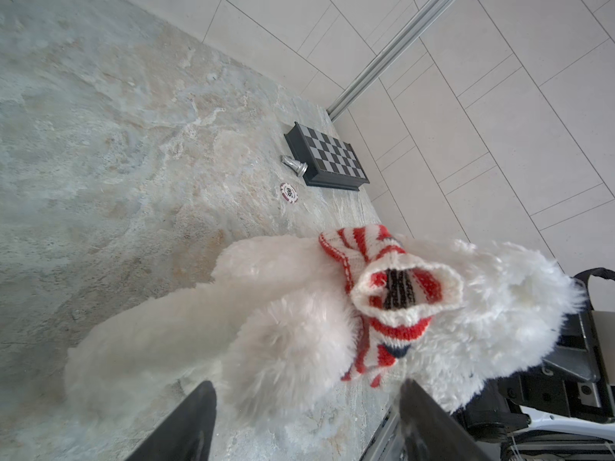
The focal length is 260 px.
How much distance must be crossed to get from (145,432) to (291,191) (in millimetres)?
380

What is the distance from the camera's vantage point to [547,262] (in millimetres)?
119

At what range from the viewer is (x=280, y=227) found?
425mm

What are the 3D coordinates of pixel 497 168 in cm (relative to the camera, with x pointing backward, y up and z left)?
(-65.0, 14.2, -47.2)

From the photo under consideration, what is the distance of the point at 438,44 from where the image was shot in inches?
28.19

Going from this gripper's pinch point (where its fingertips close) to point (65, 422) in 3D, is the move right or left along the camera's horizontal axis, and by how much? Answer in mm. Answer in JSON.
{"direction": "left", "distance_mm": 165}

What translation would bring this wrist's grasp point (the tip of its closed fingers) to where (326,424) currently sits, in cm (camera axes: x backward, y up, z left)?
(-22.4, -17.4, -2.5)

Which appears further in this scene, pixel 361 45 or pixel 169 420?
pixel 361 45

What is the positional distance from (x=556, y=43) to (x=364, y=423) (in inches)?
31.97

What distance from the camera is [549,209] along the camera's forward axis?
0.595 meters

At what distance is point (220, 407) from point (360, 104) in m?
0.859

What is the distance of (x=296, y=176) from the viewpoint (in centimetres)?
53.3

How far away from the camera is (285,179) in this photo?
501mm

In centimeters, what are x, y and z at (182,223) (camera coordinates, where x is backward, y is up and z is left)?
(-30.3, 0.7, 14.7)

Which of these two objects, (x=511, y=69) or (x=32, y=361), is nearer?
(x=32, y=361)

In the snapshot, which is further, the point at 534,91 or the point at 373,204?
the point at 373,204

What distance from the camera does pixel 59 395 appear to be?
0.569ft

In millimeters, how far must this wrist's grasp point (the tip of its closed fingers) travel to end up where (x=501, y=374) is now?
111

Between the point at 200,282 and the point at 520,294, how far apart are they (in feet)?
0.904

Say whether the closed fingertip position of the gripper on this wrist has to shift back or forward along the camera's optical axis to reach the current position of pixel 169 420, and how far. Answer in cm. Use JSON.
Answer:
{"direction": "back", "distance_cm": 2.1}

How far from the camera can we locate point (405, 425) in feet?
0.272

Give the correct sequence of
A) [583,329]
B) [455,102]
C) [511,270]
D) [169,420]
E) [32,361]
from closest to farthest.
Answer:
[169,420] < [511,270] < [32,361] < [583,329] < [455,102]

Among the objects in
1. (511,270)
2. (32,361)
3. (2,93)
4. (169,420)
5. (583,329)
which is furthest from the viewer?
(2,93)

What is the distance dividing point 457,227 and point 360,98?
1.580 ft

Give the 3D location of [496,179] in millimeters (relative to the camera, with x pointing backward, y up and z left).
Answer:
(-652, 116, -471)

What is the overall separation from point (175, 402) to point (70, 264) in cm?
14.0

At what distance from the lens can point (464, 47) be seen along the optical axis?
0.681 metres
